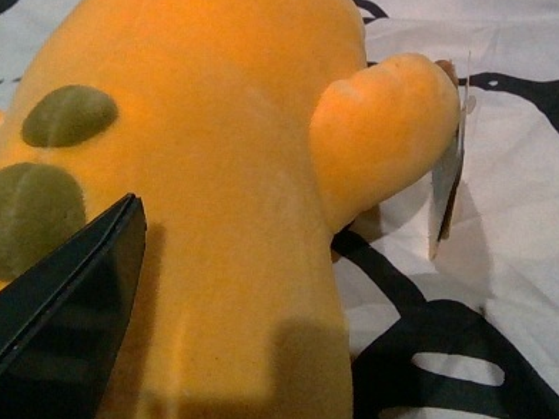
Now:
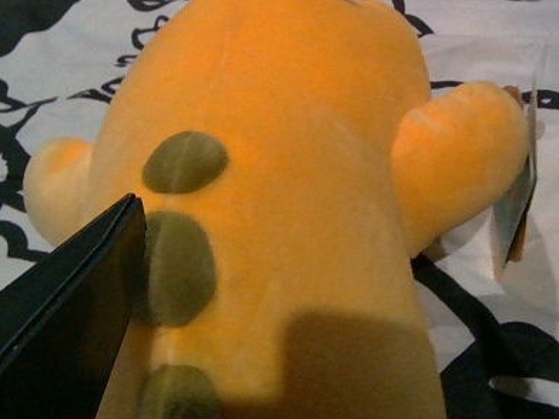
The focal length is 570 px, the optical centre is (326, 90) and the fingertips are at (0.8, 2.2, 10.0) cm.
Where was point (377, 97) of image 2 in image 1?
[299, 66]
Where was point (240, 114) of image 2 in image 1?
[140, 73]
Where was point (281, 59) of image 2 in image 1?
[195, 22]
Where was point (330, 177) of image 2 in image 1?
[232, 140]
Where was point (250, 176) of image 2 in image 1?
[139, 133]
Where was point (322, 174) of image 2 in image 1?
[222, 136]
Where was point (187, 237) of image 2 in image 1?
[51, 189]
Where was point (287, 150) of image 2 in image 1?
[185, 109]
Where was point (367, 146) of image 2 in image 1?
[282, 113]
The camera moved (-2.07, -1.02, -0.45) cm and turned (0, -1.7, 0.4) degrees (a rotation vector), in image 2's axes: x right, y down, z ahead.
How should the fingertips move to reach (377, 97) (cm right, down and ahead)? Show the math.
In image 1: (299, 66)
Lens distortion: small
Without the rotation = (299, 66) rotated by (0, 1.7, -0.4) degrees = (316, 66)
Parallax in x = 316 - 377 = -61 px
Pixels from centre = 316 - 326 = -10 px
Depth = (focal length · move right - pixels from centre · move ahead) / parallax = (570 · (-2.07) - (-10) · (-0.45)) / (-61) = (-1179.9 - 4.5) / (-61) = -1184.4 / (-61) = 19.4 cm
Right of the camera = (x - centre x) · depth / focal length = (377 - 326) · 19.4 / 570 = 1.7 cm
Down from the camera = (y - centre y) · depth / focal length = (97 - 90) · 19.4 / 570 = 0.2 cm
From the fingertips = (right, down, depth) - fingertips = (1.7, 0.2, 19.4) - (0.8, 2.2, 10.0) = (0.9, -2.0, 9.4) cm
Between the fingers? no
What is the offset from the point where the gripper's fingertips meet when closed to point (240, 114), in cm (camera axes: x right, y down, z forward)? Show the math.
In image 1: (140, 73)
Lens distortion: small
Without the rotation = (140, 73) rotated by (0, 1.7, -0.4) degrees = (158, 74)
Parallax in x = 158 - 240 = -82 px
Pixels from centre = 158 - 326 = -168 px
Depth = (focal length · move right - pixels from centre · move ahead) / parallax = (570 · (-2.07) - (-168) · (-0.45)) / (-82) = (-1179.9 - 75.6) / (-82) = -1255.5 / (-82) = 15.3 cm
Right of the camera = (x - centre x) · depth / focal length = (240 - 326) · 15.3 / 570 = -2.3 cm
Down from the camera = (y - centre y) · depth / focal length = (114 - 90) · 15.3 / 570 = 0.6 cm
From the fingertips = (right, down, depth) - fingertips = (-2.3, 0.6, 15.3) - (0.8, 2.2, 10.0) = (-3.1, -1.6, 5.3) cm
Between the fingers? no
